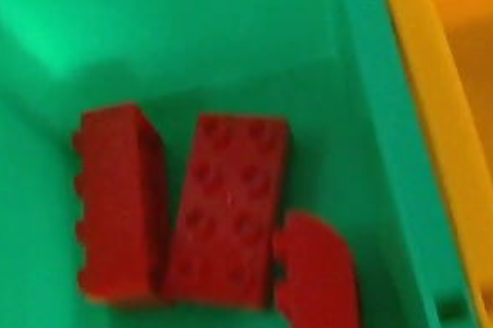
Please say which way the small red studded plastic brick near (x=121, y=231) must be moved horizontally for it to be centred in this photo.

right

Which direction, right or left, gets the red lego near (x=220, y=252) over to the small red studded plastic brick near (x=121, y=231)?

left

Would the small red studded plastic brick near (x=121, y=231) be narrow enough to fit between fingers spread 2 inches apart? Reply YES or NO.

YES

